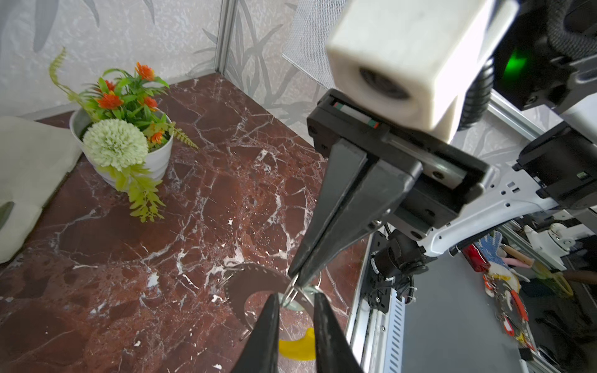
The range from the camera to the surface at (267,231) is 0.47 m.
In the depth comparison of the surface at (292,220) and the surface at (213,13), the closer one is the surface at (292,220).
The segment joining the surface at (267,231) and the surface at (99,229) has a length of 0.29 m.
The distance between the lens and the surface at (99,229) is 0.34 m.
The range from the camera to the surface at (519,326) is 0.62 m.
